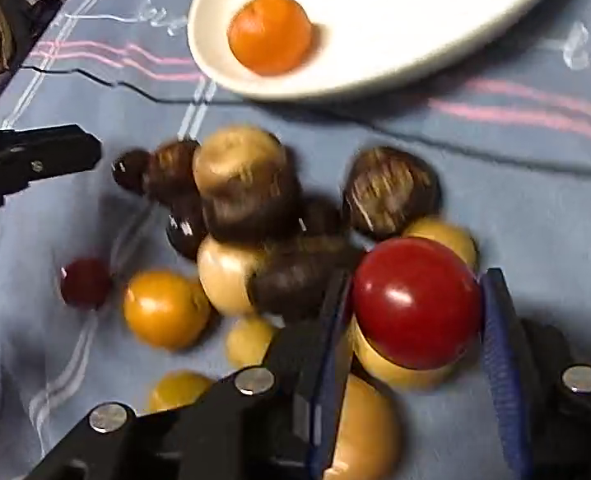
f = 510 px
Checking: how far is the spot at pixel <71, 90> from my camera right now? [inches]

17.0 in

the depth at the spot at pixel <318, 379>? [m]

0.082 m

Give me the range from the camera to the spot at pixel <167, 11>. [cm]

40.0 cm

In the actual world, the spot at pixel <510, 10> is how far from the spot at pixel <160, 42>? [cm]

29.7 cm

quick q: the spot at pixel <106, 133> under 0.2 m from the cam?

No

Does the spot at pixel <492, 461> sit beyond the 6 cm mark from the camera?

Yes

